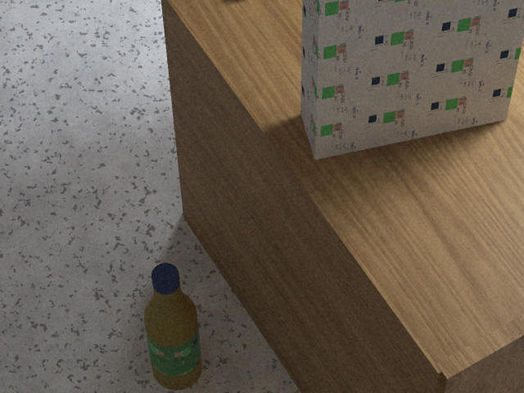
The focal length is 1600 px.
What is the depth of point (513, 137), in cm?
154.1
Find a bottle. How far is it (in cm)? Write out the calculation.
Pixel: (172, 332)
Edge pixels: (146, 329), (197, 323)
Size in pixels = √((197 - 146)² + (329 - 323)²) = 51 px
Real size ≈ 5.8 cm
Distance = focal length · real size / size in pixels = 1600 · 5.8 / 51 = 182.0 cm
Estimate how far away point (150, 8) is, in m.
2.21
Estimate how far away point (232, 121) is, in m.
1.63
